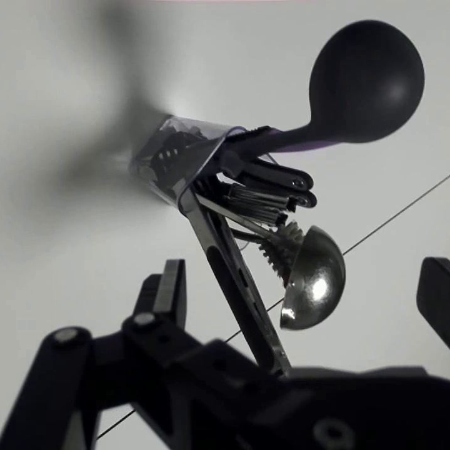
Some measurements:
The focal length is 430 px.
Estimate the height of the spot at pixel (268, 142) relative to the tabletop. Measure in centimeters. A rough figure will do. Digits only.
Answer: 21
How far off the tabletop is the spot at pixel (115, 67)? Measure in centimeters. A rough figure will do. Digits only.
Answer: 0
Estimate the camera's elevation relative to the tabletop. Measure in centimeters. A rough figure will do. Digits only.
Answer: 52
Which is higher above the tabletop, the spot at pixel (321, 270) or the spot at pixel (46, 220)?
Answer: spot at pixel (321, 270)
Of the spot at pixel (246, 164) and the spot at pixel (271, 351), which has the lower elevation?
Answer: spot at pixel (246, 164)
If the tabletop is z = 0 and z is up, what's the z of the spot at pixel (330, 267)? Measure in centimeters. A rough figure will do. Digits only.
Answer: 31
